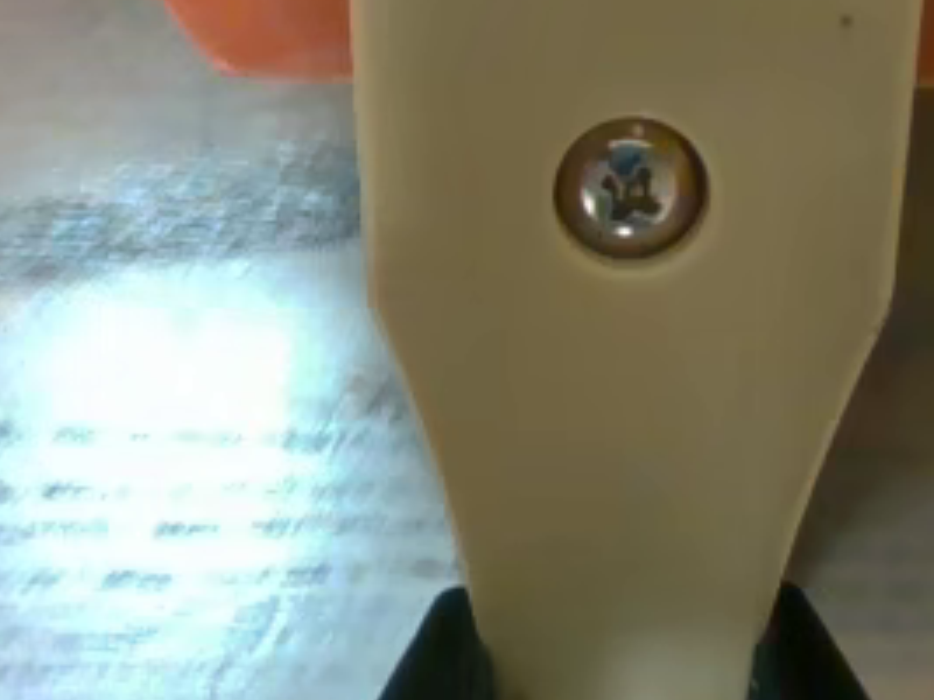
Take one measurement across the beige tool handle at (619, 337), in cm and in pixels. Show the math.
Actual size ≈ 3.1 cm
Opposite edges: (384, 334), (871, 342)
Size in the image = √((871 - 384)² + (342 - 334)²) = 487 px
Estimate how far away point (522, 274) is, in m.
0.070
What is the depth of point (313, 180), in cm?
8.8
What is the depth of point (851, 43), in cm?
6.5
